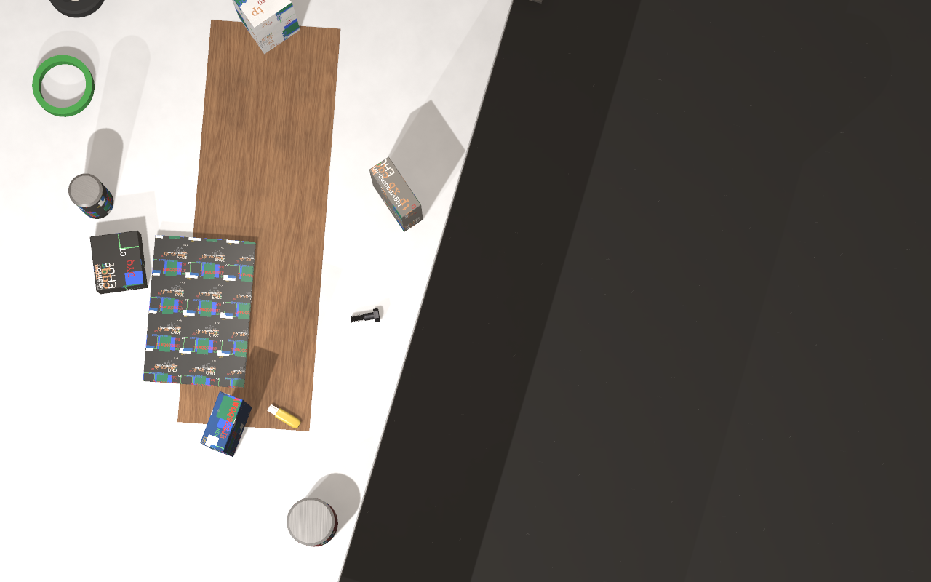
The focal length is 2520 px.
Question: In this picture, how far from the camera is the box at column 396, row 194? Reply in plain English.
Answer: Along the camera's viewing axis, the box at column 396, row 194 is 12.7 feet out.

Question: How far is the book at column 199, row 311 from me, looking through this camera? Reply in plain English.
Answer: The distance between the camera and the book at column 199, row 311 comes out to 13.1 feet.

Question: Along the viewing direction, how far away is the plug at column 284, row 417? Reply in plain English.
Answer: The depth of the plug at column 284, row 417 is 13.1 feet.

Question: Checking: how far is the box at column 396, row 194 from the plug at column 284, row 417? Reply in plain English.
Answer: A string stretched from the box at column 396, row 194 to the plug at column 284, row 417 would measure 1.3 feet.

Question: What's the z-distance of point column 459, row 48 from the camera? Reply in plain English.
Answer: The camera sees point column 459, row 48 at a depth of 13.4 feet.

